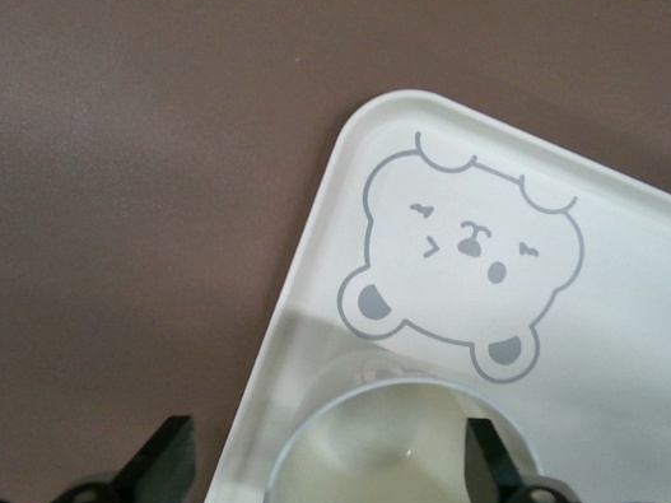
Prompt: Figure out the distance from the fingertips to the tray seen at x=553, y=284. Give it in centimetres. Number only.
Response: 12.2

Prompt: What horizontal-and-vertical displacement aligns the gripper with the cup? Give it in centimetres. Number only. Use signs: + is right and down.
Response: 1.2, 2.8

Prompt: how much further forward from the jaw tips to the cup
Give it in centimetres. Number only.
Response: 3.1

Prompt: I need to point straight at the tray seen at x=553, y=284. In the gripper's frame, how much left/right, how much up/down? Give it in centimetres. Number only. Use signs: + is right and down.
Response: 9.6, -4.7

